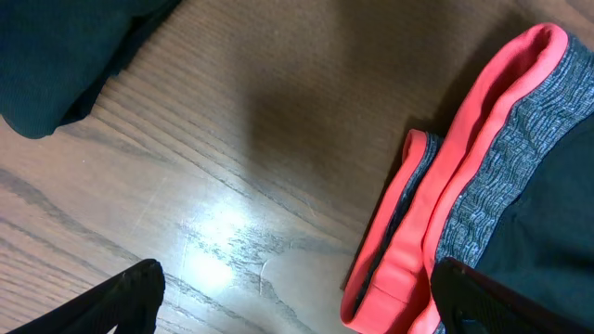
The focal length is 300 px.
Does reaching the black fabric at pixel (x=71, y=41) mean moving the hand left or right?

left

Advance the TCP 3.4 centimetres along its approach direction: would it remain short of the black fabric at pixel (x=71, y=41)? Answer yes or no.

yes

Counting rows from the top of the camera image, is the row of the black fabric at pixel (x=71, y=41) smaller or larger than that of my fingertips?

smaller

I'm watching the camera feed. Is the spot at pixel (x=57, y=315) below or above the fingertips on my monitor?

below

